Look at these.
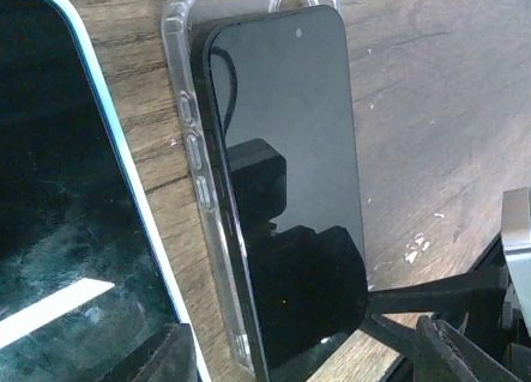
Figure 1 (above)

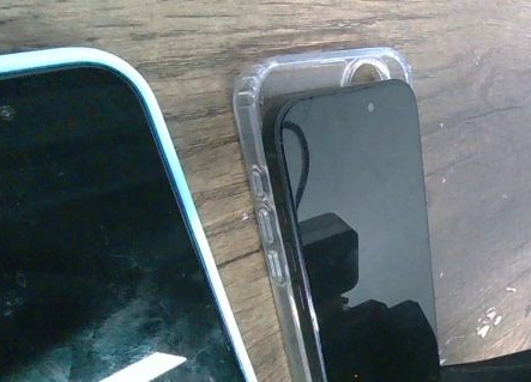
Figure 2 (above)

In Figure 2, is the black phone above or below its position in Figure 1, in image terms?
below

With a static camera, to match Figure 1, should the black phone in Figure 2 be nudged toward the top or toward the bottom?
toward the top

